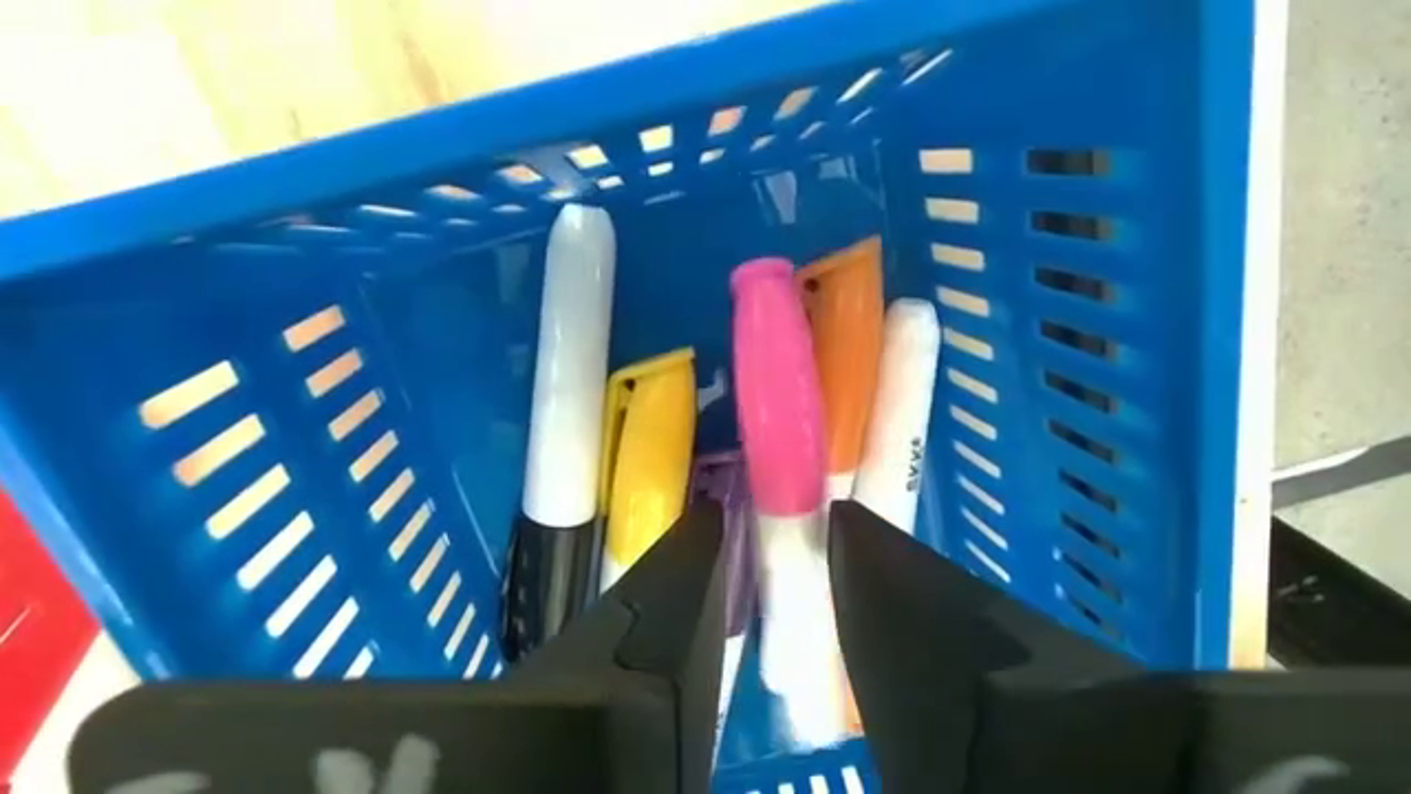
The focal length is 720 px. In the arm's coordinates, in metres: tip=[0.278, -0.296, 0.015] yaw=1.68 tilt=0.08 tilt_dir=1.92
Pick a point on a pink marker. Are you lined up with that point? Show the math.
Pink marker: pixel (770, 477)
Where the gripper would land: (776, 521)
Gap right in the picture ≈ -0.001 m
Gap up in the picture ≈ 0.007 m
Picture right, in the arm's axes = (cos(yaw), sin(yaw)) = (cos(1.68), sin(1.68)) = (-0.109, 0.994)
Picture up, in the arm's axes = (-sin(yaw), cos(yaw)) = (-0.994, -0.109)
Move = gap right × picture right + gap up × picture up = -0.001 × (-0.109, 0.994) + 0.007 × (-0.994, -0.109) = (-0.007, -0.002) m
Goal = tip + move = (0.278, -0.296) + (-0.007, -0.002) = (0.271, -0.298) m
Distance to move = √((-0.007)² + (-0.002)²) = 0.007 m
Lined up (within 0.02 m)? 0.007 < 0.02, so yes
